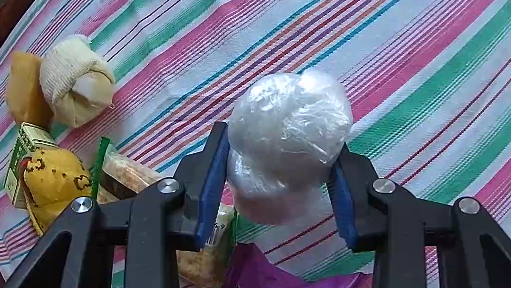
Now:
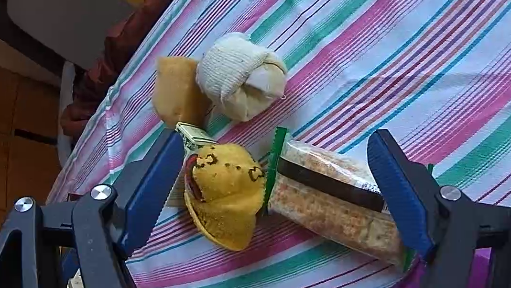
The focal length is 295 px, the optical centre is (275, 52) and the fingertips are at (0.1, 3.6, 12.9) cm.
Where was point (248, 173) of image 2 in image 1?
[74, 181]
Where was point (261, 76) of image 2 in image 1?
[86, 84]
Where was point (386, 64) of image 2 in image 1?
[208, 84]
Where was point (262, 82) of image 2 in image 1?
[86, 89]
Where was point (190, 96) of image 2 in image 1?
[35, 96]
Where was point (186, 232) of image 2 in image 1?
[37, 237]
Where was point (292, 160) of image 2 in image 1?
[109, 173]
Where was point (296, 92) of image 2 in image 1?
[124, 103]
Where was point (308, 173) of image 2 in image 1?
[122, 188]
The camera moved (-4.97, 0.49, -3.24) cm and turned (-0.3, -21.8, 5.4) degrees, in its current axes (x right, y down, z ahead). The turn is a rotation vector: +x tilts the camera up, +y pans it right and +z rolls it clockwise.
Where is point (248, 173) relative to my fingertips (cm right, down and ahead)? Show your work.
In image 1: (74, 181)
Lens distortion: too large to triangulate
Depth by eye ≈ 18.4 cm
Right of the camera ≈ -1.8 cm
Down from the camera ≈ 8.1 cm
Offset = (right, down, depth) - fingertips = (-1.8, 8.1, 18.4) - (0.1, 3.6, 12.9) = (-1.9, 4.5, 5.5) cm
Between the fingers? no
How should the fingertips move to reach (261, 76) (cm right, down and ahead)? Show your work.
In image 1: (86, 84)
Lens distortion: too large to triangulate
Depth by eye ≈ 19.7 cm
Right of the camera = (x - centre x) × depth / focal length = (261 - 275) × 19.7 / 295 = -0.9 cm
Down from the camera = (y - centre y) × depth / focal length = (76 - 52) × 19.7 / 295 = 1.6 cm
Offset = (right, down, depth) - fingertips = (-0.9, 1.6, 19.7) - (0.1, 3.6, 12.9) = (-1.0, -2.0, 6.8) cm
Between the fingers? no
